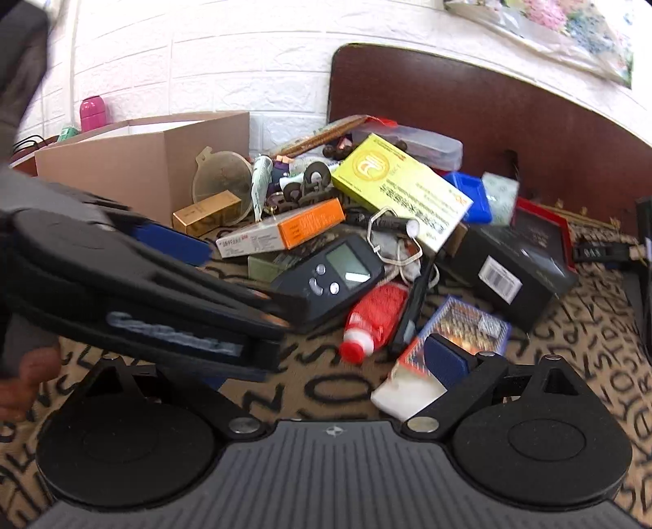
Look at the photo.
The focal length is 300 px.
Tell me how far it is between the cardboard box container near <142, 162> and the blue card pack near <456, 329>. (in inches) A rough figure will do.
Answer:
About 14 in
Where along the depth axis is the blue card pack near <456, 329>, counting from the camera? (in inches) A rough figure will do.
Answer:
About 8 in
Find the depth of pixel <486, 143>. (in inches) A rough figure will do.
Answer:
About 18 in
Compute the norm of the vector from pixel <509, 229> to pixel <294, 66>. (in inches) A rough figure will do.
Answer:
About 17 in
Depth estimate for the cardboard box container near <142, 162>, please. (in inches) A rough figure will do.
Answer:
About 11 in
